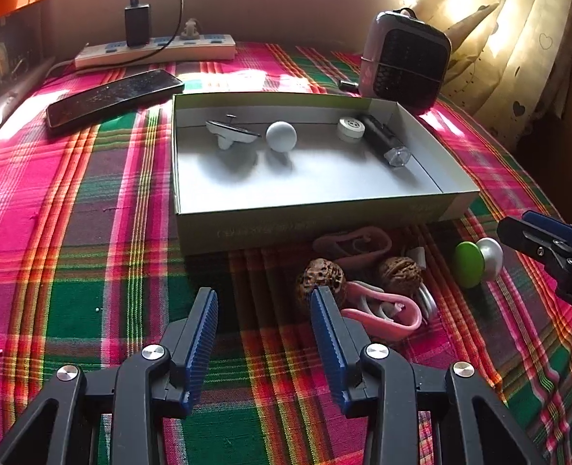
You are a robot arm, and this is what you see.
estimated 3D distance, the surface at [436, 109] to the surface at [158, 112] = 43.1 cm.
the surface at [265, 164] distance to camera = 23.4 cm.
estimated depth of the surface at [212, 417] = 11.6 cm.
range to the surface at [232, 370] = 13.4 cm.
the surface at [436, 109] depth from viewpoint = 42.7 cm.
